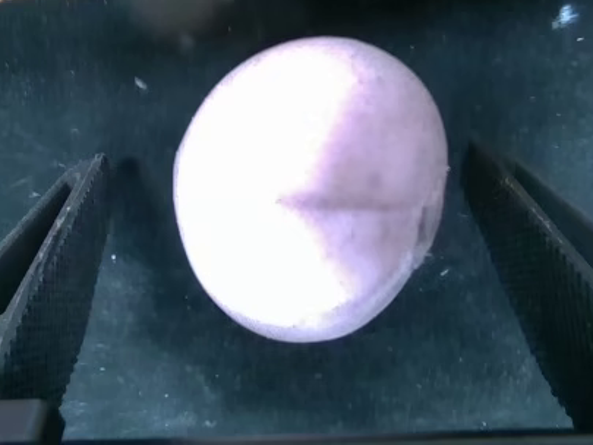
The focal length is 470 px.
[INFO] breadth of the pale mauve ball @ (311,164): 5.6 cm
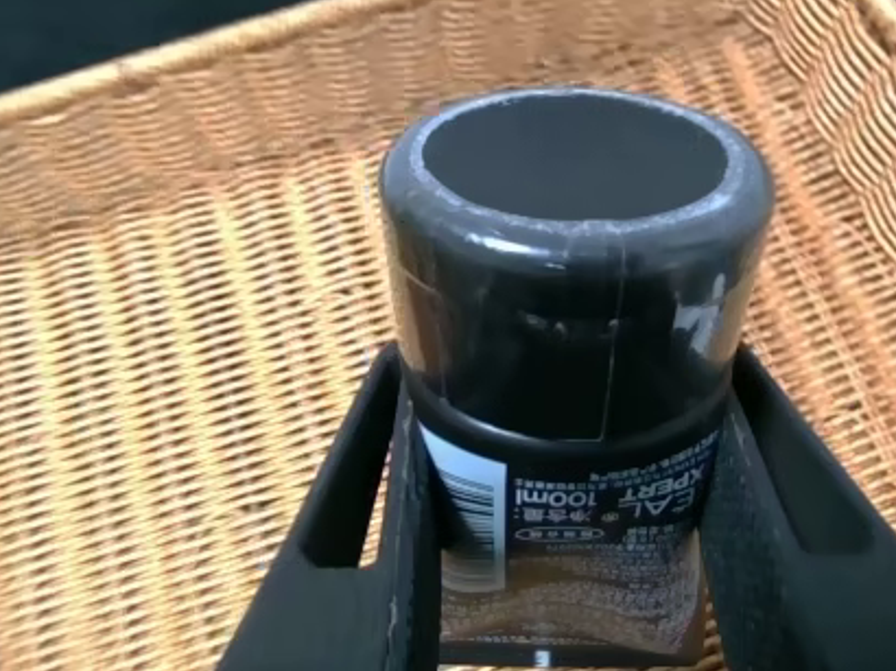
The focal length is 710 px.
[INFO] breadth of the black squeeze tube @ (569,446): 4.3 cm
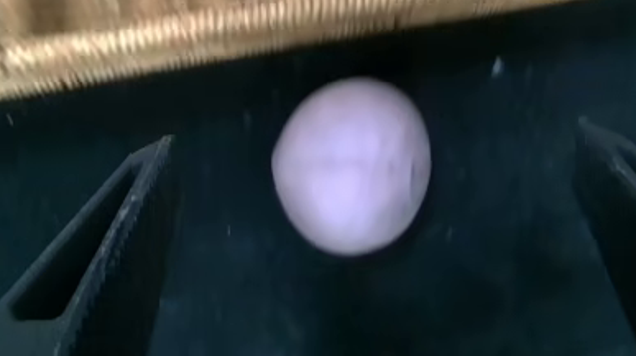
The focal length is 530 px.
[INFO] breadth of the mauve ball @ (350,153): 6.1 cm
